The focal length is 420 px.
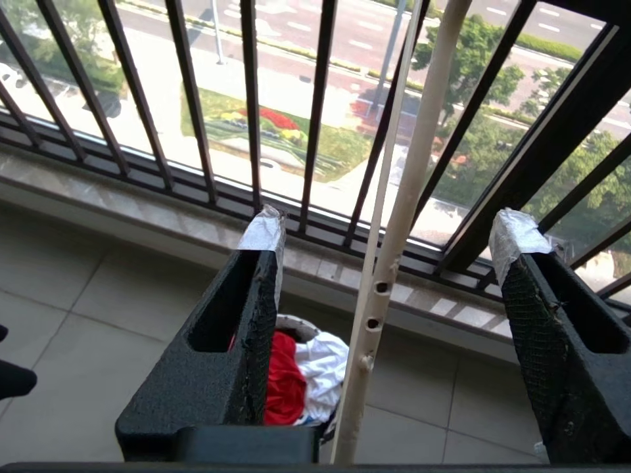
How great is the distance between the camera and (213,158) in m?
1.078

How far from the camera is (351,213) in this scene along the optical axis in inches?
43.06

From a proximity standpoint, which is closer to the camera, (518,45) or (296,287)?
(518,45)

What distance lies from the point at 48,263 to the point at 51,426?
1.580ft

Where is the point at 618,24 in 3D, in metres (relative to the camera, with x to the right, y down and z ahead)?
(0.338, -0.237, 0.445)

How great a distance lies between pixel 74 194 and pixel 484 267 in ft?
3.670

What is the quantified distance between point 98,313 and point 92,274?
0.131 metres

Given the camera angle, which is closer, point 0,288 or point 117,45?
point 117,45

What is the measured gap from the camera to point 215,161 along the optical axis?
108.1 centimetres

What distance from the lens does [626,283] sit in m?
0.913

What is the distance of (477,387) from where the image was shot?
1.279 meters

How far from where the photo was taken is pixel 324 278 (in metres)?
1.141

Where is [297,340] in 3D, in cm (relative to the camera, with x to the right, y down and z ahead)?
(-4.1, 24.9, 103.7)

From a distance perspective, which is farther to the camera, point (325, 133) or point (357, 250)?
point (357, 250)

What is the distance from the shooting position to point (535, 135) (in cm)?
67.8

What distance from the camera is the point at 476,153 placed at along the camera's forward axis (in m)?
0.784

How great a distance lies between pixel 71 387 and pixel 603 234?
139.9 centimetres

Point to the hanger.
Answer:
[397,217]
